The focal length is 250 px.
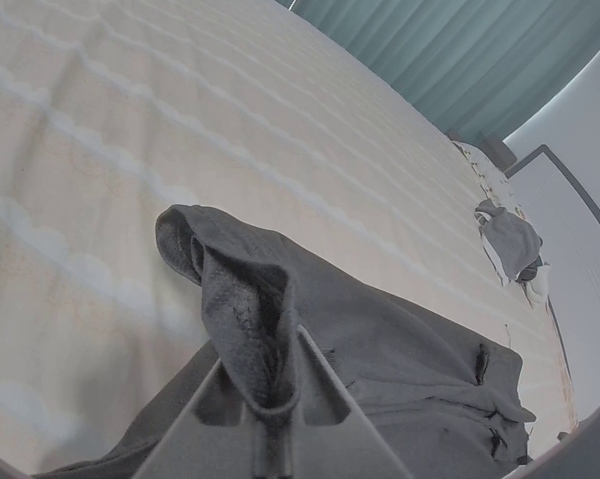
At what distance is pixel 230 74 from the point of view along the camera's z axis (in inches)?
10.88

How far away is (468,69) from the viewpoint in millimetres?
1207

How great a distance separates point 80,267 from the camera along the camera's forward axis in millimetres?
108

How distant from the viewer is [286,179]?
24.2 centimetres

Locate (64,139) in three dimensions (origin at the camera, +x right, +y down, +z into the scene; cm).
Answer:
(-16.1, -6.4, 12.1)

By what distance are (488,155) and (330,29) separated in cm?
134.3

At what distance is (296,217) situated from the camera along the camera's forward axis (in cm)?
22.7

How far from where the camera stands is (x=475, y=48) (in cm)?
109.6

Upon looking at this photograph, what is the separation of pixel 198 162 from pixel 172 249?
90 mm

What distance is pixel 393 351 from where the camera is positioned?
20.6cm

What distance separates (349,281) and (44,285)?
19.7 cm

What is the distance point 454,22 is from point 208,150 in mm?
1708

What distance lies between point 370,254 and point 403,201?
0.17m

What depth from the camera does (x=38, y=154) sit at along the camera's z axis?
0.347ft

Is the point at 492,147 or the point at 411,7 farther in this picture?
the point at 492,147

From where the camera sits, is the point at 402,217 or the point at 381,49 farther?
the point at 381,49

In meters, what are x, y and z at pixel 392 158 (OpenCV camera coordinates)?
(0.181, -0.150, 0.462)

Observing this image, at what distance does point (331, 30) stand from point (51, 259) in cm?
166.0

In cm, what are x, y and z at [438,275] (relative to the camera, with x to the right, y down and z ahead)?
(19.8, 5.6, 34.7)

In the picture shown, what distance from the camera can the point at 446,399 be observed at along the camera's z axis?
219mm

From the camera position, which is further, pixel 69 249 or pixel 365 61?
pixel 365 61

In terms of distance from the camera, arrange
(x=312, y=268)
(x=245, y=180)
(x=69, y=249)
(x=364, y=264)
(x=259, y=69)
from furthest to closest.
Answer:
(x=259, y=69)
(x=364, y=264)
(x=245, y=180)
(x=312, y=268)
(x=69, y=249)

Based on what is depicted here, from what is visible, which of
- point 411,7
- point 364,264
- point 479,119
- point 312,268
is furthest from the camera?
point 479,119
